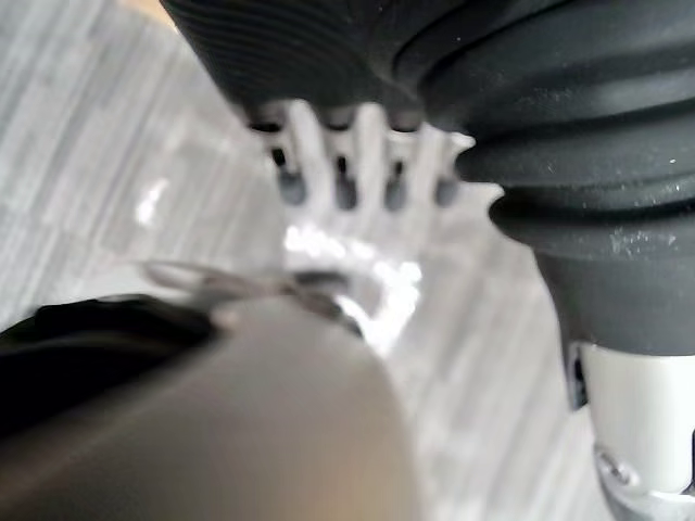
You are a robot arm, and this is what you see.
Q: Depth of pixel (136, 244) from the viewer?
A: 57cm
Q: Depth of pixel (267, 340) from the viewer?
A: 17cm
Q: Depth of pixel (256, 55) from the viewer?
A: 8cm
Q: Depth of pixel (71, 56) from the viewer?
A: 55cm
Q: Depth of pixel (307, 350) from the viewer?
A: 18cm
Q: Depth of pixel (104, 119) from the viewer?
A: 56cm
